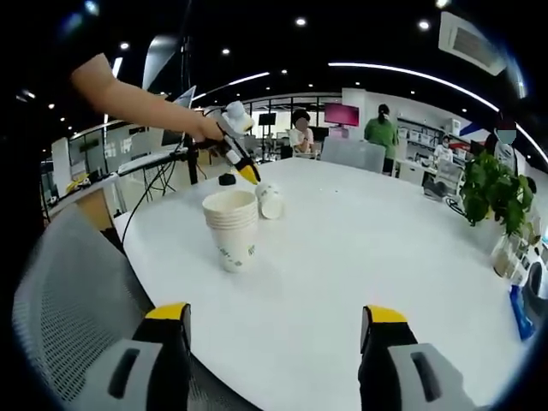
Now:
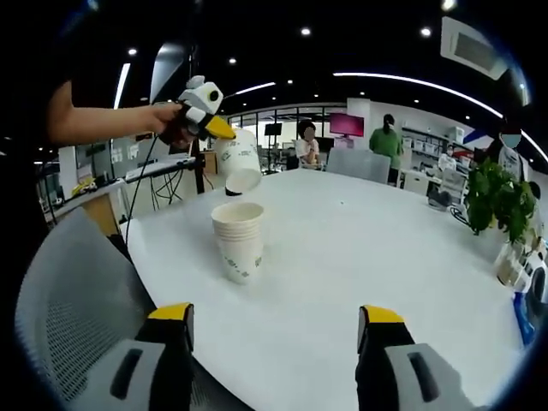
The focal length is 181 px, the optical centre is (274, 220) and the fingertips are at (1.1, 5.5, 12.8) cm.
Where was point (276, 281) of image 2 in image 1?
[272, 272]
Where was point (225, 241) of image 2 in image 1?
[217, 230]
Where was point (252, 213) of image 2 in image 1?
[245, 201]
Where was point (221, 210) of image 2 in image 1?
[213, 199]
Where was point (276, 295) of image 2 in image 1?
[271, 287]
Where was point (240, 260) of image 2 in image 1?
[232, 249]
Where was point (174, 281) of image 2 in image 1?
[168, 273]
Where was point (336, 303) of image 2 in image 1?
[332, 295]
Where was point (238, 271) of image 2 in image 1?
[231, 260]
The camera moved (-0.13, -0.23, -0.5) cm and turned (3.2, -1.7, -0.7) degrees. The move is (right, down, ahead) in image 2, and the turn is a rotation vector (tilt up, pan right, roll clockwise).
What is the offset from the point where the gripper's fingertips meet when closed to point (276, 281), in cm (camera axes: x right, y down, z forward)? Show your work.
Match in image 1: (272, 272)
Lens distortion: small
Corrected for the turn = (272, 272) rotated by (-3.2, 1.7, 0.7) degrees = (277, 283)
Parallax in y = 283 - 281 = 2 px, too small to triangulate
Estimated depth: about 27.2 cm
Right of the camera: about 0.3 cm
Down from the camera: about 9.5 cm
Offset = (right, down, depth) - fingertips = (0.3, 9.5, 27.2) - (1.1, 5.5, 12.8) = (-0.8, 4.0, 14.4) cm
Between the fingers? no
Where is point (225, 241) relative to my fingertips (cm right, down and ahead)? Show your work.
Match in image 1: (217, 230)
Lens distortion: small
Corrected for the turn = (217, 230) rotated by (-3.2, 1.7, 0.7) degrees = (222, 239)
Parallax in x = 222 - 225 = -3 px, too small to triangulate
Estimated depth: about 22.1 cm
Right of the camera: about -6.2 cm
Down from the camera: about 2.7 cm
Offset = (right, down, depth) - fingertips = (-6.2, 2.7, 22.1) - (1.1, 5.5, 12.8) = (-7.3, -2.8, 9.3) cm
Between the fingers? no
